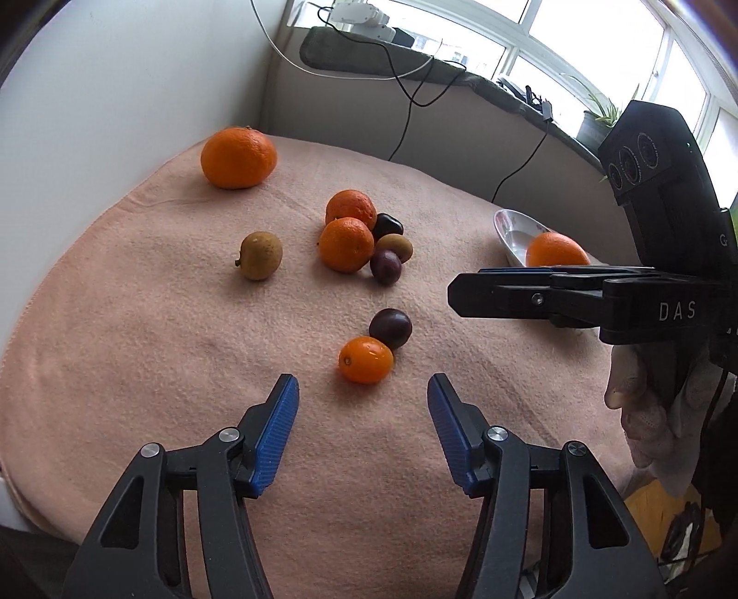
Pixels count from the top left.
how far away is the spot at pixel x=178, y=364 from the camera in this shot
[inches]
4.5
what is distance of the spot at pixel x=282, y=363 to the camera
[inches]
5.3
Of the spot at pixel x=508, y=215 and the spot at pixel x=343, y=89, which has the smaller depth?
spot at pixel x=508, y=215
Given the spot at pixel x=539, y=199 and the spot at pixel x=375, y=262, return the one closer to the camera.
spot at pixel x=375, y=262
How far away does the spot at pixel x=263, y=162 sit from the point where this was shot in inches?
8.5
